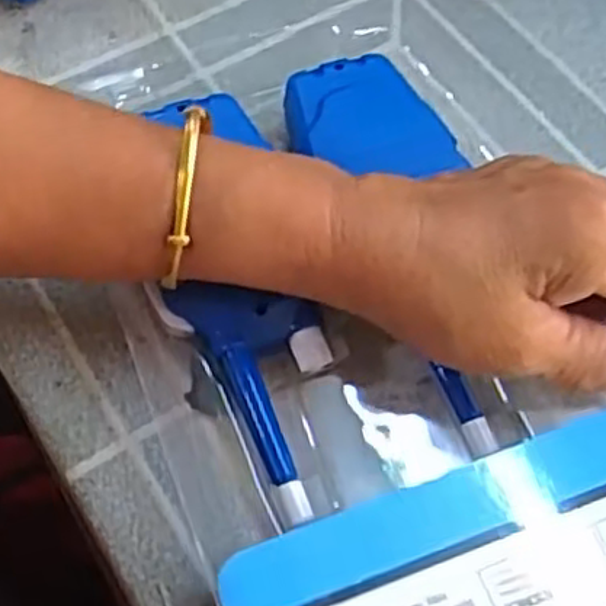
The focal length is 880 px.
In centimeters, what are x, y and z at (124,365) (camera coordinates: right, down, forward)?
(-7.0, 2.4, 33.9)

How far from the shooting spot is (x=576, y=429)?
0.323 m

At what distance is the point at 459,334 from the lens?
0.964 ft

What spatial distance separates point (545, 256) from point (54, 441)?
0.183 meters

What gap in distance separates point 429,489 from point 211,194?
4.72 inches

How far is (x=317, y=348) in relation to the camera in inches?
13.15

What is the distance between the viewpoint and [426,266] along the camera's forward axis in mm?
286

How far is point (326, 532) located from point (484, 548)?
0.050 metres

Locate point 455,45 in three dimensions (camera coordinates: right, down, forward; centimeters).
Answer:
(7.2, -12.5, 43.9)

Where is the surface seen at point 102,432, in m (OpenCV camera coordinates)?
(-0.076, 0.049, 0.328)

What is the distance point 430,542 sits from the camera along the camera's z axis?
299 mm

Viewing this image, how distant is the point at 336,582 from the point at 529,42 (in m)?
0.280

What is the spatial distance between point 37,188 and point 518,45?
270 millimetres

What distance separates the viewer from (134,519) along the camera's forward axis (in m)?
0.317

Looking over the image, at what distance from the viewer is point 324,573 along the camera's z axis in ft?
0.951

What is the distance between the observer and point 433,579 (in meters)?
0.295

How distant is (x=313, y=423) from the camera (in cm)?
34.6

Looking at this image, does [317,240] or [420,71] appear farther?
[420,71]

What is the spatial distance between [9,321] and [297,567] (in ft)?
0.479

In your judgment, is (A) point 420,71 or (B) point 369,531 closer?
(B) point 369,531
